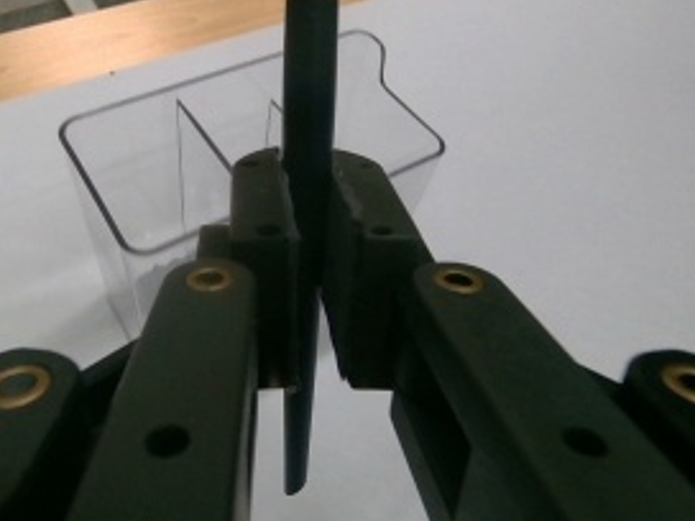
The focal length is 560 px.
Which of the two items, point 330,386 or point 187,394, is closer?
point 187,394

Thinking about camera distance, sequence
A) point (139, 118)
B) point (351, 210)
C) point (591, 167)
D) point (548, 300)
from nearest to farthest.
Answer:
point (351, 210), point (139, 118), point (548, 300), point (591, 167)

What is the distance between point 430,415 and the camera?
0.271 feet

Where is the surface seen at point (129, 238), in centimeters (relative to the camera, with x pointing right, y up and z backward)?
(-9.8, 1.0, -23.8)

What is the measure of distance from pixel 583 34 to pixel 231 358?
0.474 m

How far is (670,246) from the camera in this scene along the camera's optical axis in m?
0.335

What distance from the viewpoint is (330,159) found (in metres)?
0.108

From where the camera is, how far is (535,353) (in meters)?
0.069

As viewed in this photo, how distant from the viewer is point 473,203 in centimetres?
32.6

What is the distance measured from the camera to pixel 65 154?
11.38 inches

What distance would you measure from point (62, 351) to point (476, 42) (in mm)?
355

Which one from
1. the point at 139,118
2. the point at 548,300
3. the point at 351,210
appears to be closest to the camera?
the point at 351,210

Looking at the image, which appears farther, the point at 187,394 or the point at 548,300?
the point at 548,300

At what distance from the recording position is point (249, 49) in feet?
1.220

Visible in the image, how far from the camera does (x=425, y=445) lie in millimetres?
81

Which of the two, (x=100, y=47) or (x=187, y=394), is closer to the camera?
(x=187, y=394)

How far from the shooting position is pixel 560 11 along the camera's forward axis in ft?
1.538

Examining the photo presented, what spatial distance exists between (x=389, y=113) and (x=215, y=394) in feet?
0.623

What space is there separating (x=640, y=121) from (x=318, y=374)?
29.6 cm

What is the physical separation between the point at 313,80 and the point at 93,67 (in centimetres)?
33.5

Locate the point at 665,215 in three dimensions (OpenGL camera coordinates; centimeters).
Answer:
(18.3, 2.6, -34.9)

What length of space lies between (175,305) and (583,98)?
0.397m

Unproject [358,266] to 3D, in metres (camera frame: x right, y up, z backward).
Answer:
(0.001, -0.001, -0.089)
